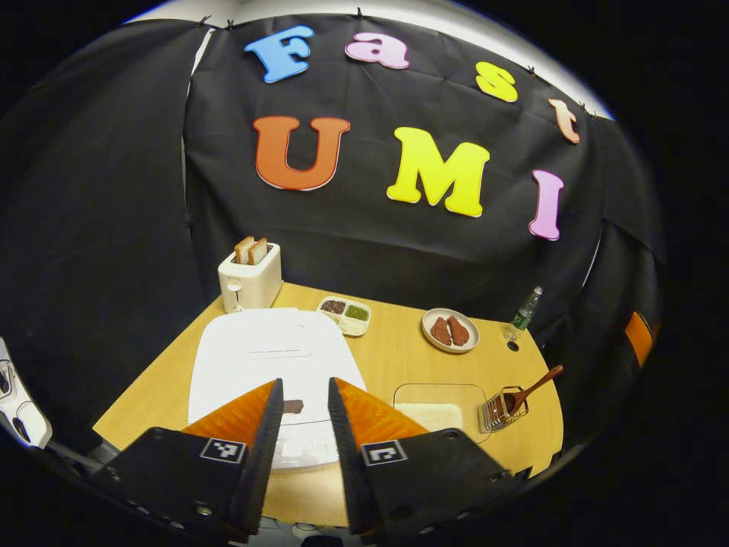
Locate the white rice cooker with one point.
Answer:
(264, 353)

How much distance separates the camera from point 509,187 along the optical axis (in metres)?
0.687

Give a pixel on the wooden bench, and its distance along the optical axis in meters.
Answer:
(396, 357), 0.541 meters

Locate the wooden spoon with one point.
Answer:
[532, 386]

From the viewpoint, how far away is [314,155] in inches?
26.22

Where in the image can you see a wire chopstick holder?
[496, 410]

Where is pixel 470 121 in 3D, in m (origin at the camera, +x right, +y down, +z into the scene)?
(0.385, -0.553, 0.594)

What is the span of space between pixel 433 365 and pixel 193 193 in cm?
97.4

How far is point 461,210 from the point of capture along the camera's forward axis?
732mm

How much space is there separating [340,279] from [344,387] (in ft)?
2.343

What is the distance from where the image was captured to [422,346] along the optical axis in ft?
1.949

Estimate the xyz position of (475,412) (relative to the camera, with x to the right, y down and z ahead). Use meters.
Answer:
(0.257, 0.324, 0.397)

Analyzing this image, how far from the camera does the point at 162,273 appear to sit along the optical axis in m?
0.639

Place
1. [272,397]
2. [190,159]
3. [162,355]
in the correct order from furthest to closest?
[190,159]
[162,355]
[272,397]

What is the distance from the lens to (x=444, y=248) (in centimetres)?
78.9

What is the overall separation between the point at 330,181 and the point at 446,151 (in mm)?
394

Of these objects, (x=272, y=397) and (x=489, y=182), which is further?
(x=489, y=182)

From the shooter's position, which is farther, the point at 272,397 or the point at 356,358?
the point at 356,358

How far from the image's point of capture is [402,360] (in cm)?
53.3

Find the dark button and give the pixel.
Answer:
(293,406)

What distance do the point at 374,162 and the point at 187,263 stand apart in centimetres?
79.4

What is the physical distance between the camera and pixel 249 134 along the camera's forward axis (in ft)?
1.986
